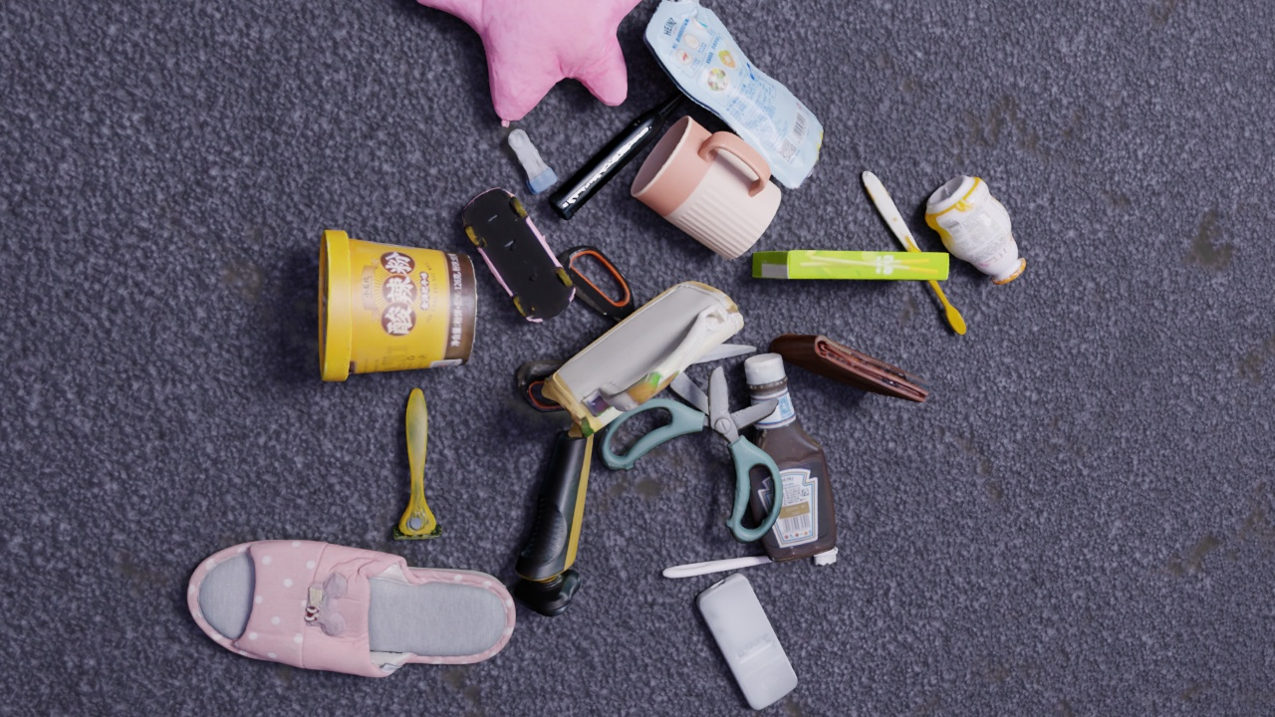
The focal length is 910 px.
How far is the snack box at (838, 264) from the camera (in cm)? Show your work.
Edges: (751, 264), (949, 264)
Physical span ≈ 18.1 cm
Span in pixels = 949 - 751 = 198 px
Depth = focal length * physical span / span in pixels = 910 * 18.1 / 198 = 83.2 cm
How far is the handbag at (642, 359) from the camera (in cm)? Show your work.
Edges: (565, 410), (726, 294)
Physical span ≈ 15.9 cm
Span in pixels = sqrt((726 - 565)^2 + (410 - 294)^2) = 198 px
Depth = focal length * physical span / span in pixels = 910 * 15.9 / 198 = 73.1 cm
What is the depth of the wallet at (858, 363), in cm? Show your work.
Edges: (776, 337), (927, 398)
Physical span ≈ 14.9 cm
Span in pixels = sqrt((927 - 776)^2 + (398 - 337)^2) = 163 px
Depth = focal length * physical span / span in pixels = 910 * 14.9 / 163 = 83.2 cm
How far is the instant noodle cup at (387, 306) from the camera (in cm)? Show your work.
Edges: (318, 306), (476, 306)
Physical span ≈ 12.8 cm
Span in pixels = 476 - 318 = 158 px
Depth = focal length * physical span / span in pixels = 910 * 12.8 / 158 = 73.7 cm
